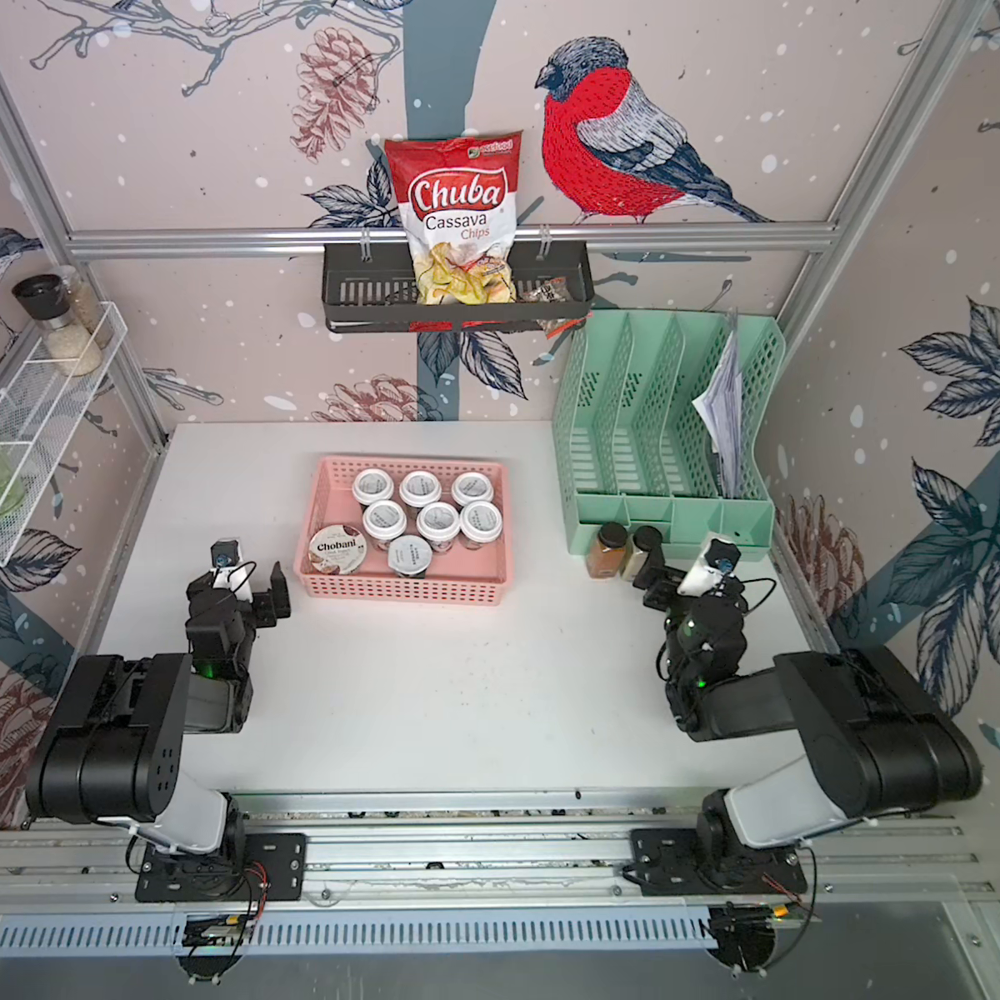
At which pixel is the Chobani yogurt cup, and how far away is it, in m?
(337, 549), 0.994 m
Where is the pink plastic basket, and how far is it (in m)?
(382, 528), 0.993 m
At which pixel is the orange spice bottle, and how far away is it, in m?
(600, 563), 0.977 m
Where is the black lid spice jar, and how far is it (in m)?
(46, 297), 0.796 m
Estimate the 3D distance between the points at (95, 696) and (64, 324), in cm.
56.0
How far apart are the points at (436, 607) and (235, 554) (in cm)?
34.0
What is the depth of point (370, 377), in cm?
120.3
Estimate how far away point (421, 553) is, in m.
0.972
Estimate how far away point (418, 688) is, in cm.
89.7
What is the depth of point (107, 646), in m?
0.957
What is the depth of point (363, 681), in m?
0.907
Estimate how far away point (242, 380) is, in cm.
119.2
